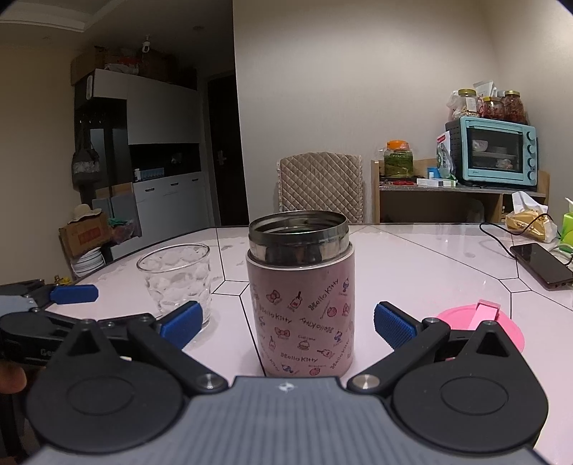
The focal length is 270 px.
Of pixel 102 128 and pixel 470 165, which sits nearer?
pixel 470 165

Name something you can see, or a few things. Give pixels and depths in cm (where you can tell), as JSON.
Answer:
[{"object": "pink cap", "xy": [482, 311], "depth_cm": 18.2}, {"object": "dark phone", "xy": [541, 265]}, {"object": "glass", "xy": [176, 283]}, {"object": "bottle", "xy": [301, 293], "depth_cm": 17.4}]

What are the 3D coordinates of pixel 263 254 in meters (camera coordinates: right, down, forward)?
(-0.017, 0.010, 0.182)

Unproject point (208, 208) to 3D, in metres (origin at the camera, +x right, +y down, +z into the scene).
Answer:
(-1.002, -0.394, 3.201)

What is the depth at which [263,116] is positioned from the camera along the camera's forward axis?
1.410 metres

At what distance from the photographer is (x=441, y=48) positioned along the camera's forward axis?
3.256 ft

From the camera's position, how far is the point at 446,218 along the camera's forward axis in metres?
1.244

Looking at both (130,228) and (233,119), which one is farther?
(233,119)

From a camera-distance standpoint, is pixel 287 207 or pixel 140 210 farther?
pixel 140 210

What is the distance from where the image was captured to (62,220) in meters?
1.648

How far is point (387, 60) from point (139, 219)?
2.286 m

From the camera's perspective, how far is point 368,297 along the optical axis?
329mm

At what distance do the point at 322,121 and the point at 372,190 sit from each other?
46.7 cm

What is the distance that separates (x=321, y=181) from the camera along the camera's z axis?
4.266 ft

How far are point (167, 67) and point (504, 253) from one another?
3267mm

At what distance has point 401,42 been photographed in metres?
1.056

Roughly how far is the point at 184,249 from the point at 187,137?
2983 mm

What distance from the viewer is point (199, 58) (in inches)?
99.40
